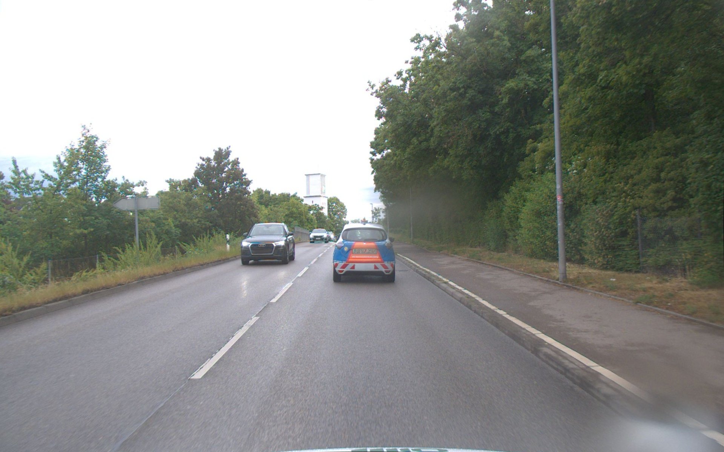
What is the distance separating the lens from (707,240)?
11394mm

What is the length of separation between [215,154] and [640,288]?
32.5 metres

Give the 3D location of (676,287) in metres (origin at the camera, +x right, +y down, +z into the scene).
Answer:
(5.50, 1.10, 10.86)

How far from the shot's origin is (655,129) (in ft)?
50.9

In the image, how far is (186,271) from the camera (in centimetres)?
1985

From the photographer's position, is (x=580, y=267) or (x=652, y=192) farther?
(x=580, y=267)

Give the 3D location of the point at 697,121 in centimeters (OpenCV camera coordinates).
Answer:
(664, -194, 1225)

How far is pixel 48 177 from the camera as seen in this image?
92.4ft

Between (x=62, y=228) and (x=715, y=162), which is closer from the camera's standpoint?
(x=715, y=162)

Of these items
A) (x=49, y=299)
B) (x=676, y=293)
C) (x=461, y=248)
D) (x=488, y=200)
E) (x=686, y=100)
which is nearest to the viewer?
(x=676, y=293)

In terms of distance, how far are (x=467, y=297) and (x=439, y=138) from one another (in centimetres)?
2168

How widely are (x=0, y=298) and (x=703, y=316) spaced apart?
477 inches

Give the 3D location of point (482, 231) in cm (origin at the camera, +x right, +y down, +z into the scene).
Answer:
(579, 44, 3086)

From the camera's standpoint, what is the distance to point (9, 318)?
9533 millimetres

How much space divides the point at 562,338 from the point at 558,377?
4.59 ft

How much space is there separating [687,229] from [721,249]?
98.0 inches

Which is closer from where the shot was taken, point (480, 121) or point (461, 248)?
point (480, 121)

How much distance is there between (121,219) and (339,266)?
18.0m

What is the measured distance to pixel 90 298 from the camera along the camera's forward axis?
12.5m

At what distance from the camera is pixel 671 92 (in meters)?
12.5

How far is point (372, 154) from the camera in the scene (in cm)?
6514

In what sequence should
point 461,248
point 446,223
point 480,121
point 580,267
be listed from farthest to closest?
point 446,223 → point 461,248 → point 480,121 → point 580,267

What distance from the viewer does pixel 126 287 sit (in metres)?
14.5
